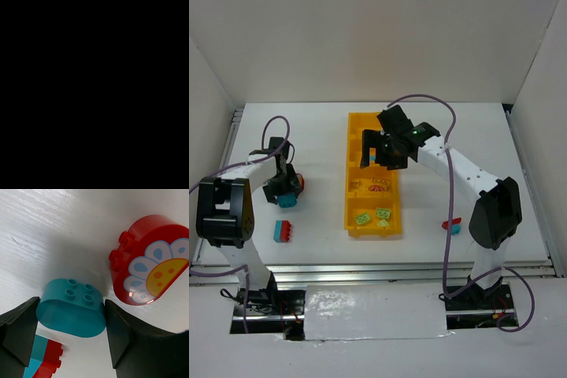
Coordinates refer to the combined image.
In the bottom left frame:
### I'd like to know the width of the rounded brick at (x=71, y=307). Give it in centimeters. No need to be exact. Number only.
6

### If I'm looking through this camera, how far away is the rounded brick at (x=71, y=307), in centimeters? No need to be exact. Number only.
13

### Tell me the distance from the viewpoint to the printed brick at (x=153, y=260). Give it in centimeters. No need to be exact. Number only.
10

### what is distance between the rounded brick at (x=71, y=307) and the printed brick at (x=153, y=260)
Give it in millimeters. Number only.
70

